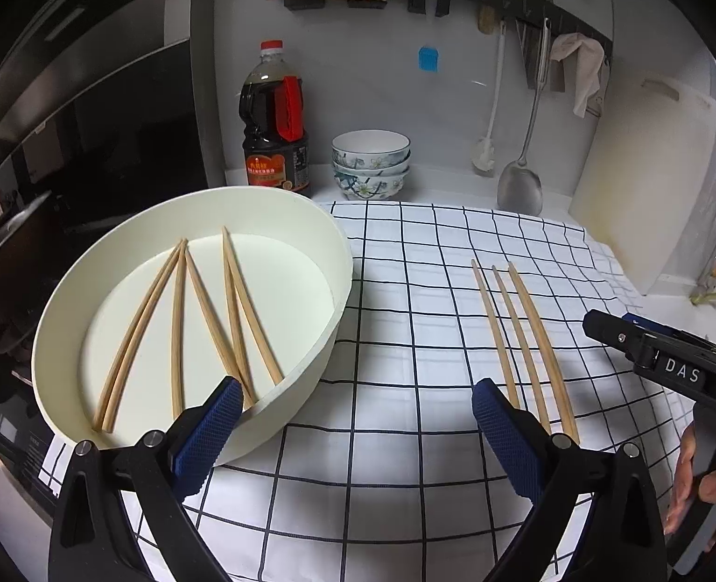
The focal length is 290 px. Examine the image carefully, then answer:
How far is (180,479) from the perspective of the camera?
0.175 ft

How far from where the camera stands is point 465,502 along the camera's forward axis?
138 millimetres

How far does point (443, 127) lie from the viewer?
42.3 cm

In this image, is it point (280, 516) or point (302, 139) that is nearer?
point (280, 516)

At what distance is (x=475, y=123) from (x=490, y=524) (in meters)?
0.54

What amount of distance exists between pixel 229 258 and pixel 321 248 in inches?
3.77

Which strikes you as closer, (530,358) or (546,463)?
(546,463)

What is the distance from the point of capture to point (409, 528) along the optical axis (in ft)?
0.41

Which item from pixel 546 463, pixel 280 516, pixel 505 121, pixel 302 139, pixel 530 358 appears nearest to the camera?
pixel 546 463

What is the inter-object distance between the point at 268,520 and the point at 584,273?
48.0cm

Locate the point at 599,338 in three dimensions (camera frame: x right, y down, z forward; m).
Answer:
(0.153, 0.029, 0.132)

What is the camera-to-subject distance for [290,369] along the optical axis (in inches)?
7.41

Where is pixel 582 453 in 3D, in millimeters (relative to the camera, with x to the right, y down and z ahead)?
(63, 45, 52)

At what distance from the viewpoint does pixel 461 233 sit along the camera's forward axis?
36.6 cm

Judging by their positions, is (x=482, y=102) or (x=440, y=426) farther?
(x=482, y=102)

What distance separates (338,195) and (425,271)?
220 mm

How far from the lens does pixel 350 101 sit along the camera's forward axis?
39.8 cm

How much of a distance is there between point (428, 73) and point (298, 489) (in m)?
0.55

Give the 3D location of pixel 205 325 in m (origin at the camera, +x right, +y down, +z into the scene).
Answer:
(-0.126, 0.028, 0.211)

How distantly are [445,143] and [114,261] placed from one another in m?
0.53

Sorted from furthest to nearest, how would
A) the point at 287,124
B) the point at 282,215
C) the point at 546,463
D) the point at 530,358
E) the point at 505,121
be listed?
the point at 505,121 > the point at 287,124 > the point at 282,215 > the point at 530,358 > the point at 546,463

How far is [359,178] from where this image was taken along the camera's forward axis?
1.226 ft

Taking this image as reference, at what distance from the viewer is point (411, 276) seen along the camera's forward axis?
304 mm
